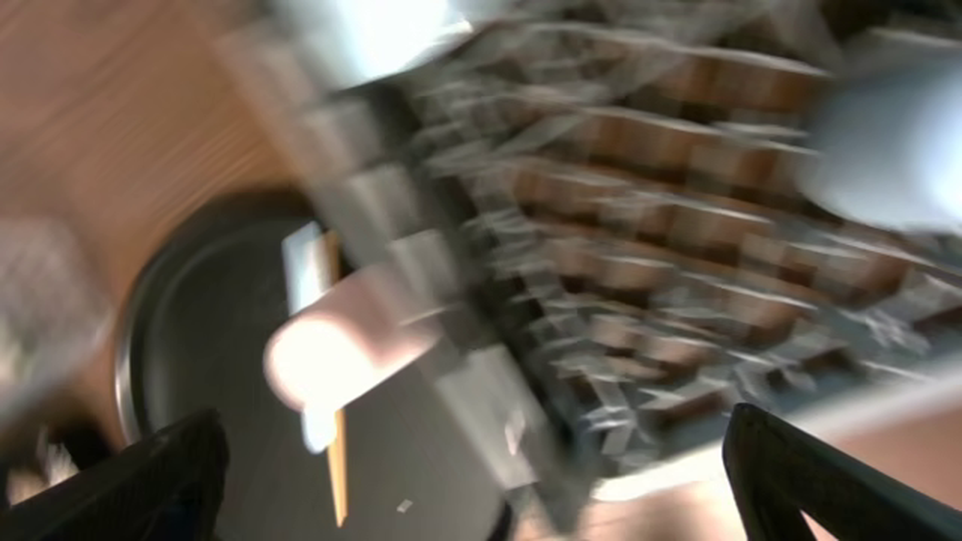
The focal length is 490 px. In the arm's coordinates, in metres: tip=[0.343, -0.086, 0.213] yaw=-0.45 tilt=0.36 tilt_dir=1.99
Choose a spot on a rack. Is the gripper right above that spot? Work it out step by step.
Rack: at (647, 226)
Going straight down, the gripper lands at: (577, 258)
Error right in the picture ≈ 0.040 m
Error up in the picture ≈ 0.021 m
Picture right, in the arm's axes = (cos(yaw), sin(yaw)) = (cos(-0.45), sin(-0.45)) = (0.900, -0.435)
Picture up, in the arm's axes = (-sin(yaw), cos(yaw)) = (0.435, 0.900)
Move = error right * picture right + error up * picture up = 0.040 * (0.900, -0.435) + 0.021 * (0.435, 0.900) = (0.045, 0.002) m
New position = tip + move = (0.343, -0.086) + (0.045, 0.002) = (0.388, -0.084) m
Length of the move = sqrt(0.045^2 + 0.002^2) = 0.045 m
Lined up (within 0.02 m)? 0.045 >= 0.02, so no
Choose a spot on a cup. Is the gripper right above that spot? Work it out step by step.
Cup: at (353, 346)
Going straight down, the gripper lands at: (577, 258)
Error right in the picture ≈ -0.111 m
Error up in the picture ≈ -0.041 m
Picture right, in the arm's axes = (cos(yaw), sin(yaw)) = (cos(-0.45), sin(-0.45)) = (0.900, -0.435)
Picture up, in the arm's axes = (-sin(yaw), cos(yaw)) = (0.435, 0.900)
Move = error right * picture right + error up * picture up = -0.111 * (0.900, -0.435) + (-0.041) * (0.435, 0.900) = (-0.118, 0.011) m
New position = tip + move = (0.343, -0.086) + (-0.118, 0.011) = (0.225, -0.075) m
Length of the move = sqrt((-0.118)^2 + 0.011^2) = 0.119 m
Lined up (within 0.02 m)? 0.119 >= 0.02, so no
